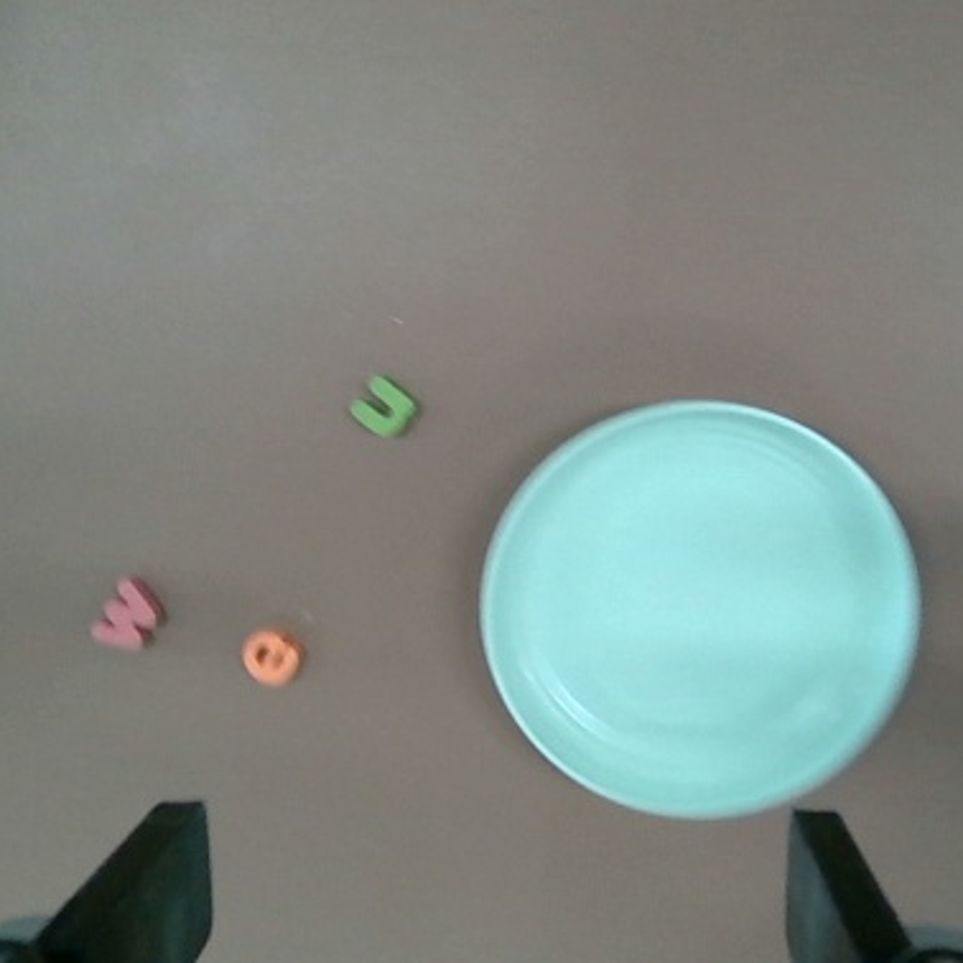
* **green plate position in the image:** (699, 605)
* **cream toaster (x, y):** Not visible
